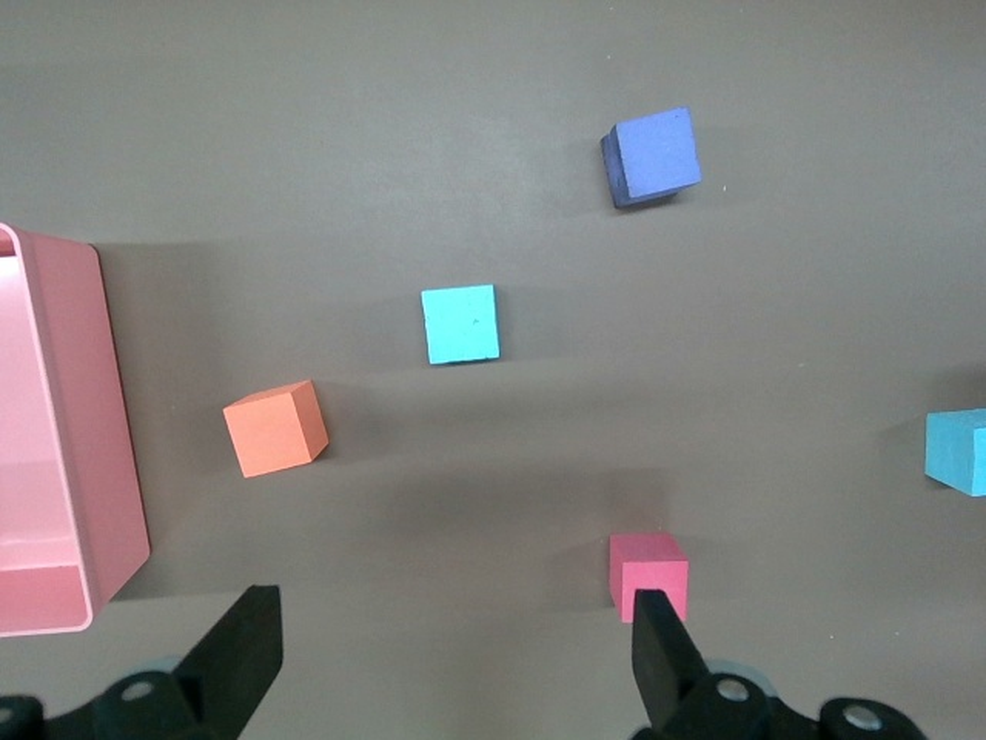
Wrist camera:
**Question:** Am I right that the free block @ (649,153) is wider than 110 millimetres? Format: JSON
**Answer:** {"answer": false}

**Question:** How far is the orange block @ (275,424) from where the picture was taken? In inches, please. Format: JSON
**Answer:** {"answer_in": 19.5}

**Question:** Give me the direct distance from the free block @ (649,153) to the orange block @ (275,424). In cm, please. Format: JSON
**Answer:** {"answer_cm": 37.2}

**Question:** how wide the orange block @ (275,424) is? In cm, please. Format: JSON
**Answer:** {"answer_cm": 7.8}

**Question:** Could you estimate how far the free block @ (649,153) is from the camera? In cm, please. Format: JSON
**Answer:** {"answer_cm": 46.3}

